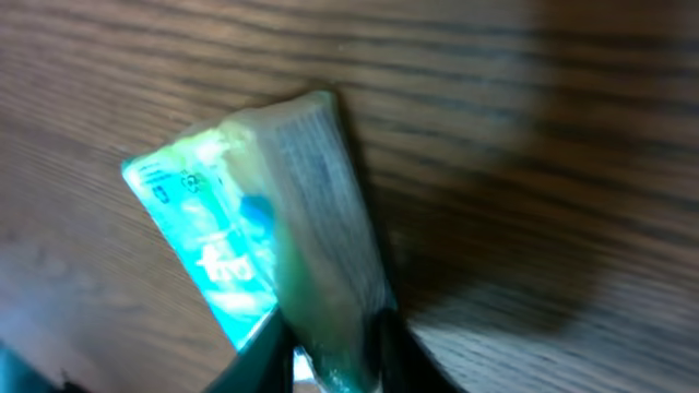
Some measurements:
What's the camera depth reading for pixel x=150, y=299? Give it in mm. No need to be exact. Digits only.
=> 174
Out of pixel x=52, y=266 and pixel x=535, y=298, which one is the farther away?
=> pixel x=52, y=266
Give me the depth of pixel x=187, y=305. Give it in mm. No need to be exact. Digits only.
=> 158
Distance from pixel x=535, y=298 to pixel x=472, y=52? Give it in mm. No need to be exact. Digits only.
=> 54
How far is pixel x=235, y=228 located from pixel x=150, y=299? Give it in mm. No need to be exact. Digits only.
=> 131
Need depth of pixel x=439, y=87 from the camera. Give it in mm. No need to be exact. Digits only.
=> 68
